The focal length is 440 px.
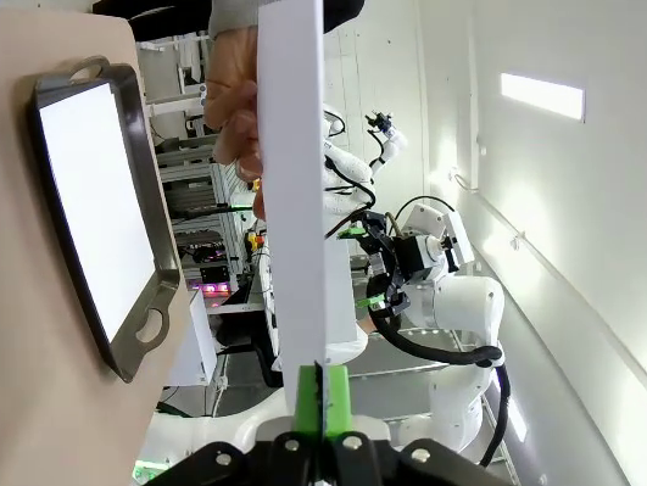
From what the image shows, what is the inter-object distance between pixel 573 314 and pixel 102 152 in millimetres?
2924

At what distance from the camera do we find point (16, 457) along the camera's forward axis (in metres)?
0.296

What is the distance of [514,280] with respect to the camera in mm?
3405

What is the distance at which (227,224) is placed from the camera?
2.104 m

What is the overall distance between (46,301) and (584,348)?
2.960m

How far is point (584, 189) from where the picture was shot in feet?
7.844

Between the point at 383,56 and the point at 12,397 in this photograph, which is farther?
the point at 383,56

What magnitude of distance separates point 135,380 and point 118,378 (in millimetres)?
54

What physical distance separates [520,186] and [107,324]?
3.264m

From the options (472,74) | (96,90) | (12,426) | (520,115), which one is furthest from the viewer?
(472,74)

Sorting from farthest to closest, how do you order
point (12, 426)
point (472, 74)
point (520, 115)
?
point (472, 74) → point (520, 115) → point (12, 426)

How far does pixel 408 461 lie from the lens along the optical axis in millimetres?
96

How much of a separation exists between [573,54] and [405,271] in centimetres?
246.1

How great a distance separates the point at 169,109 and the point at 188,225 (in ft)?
1.878

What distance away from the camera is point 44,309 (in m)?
0.389

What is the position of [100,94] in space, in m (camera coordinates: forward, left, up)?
(0.530, 0.305, 0.207)

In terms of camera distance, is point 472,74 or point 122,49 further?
point 472,74

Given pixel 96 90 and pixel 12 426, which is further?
pixel 96 90

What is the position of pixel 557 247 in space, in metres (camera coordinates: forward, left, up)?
(2.760, -1.621, -0.024)

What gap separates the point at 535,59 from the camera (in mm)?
2667

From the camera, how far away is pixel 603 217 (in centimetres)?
222.1

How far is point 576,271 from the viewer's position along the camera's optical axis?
8.354ft

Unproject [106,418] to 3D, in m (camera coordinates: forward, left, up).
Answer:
(0.482, 0.275, -0.222)
